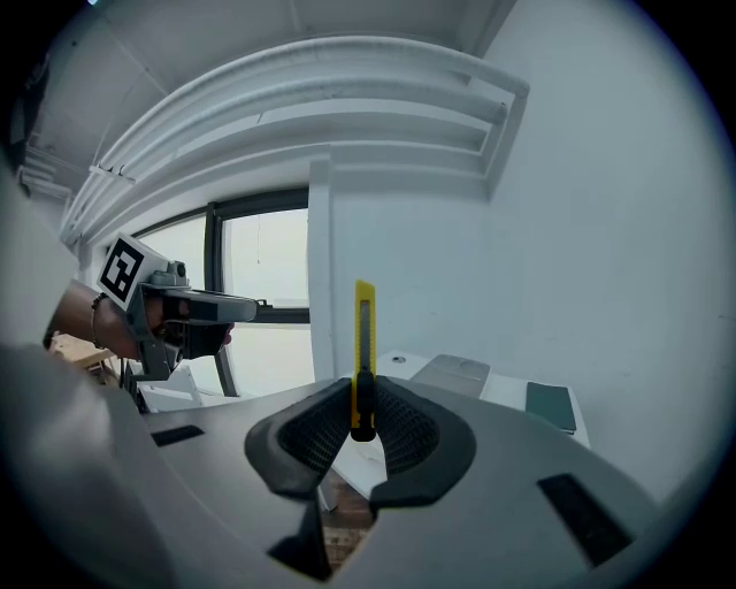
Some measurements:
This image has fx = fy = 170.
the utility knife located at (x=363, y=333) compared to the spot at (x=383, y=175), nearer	The utility knife located at (x=363, y=333).
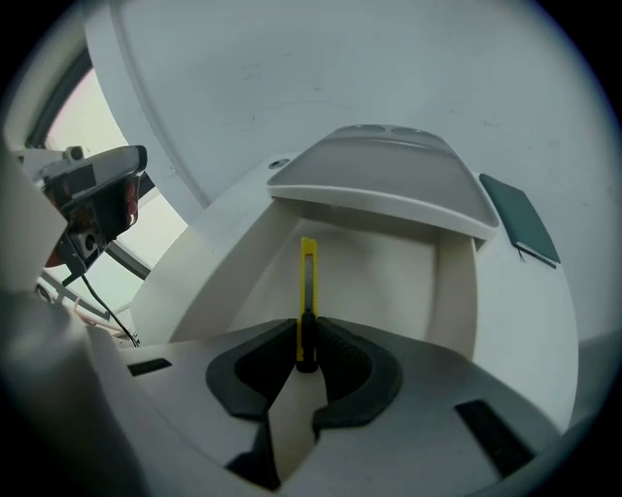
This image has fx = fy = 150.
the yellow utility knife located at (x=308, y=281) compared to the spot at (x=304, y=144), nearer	The yellow utility knife located at (x=308, y=281).
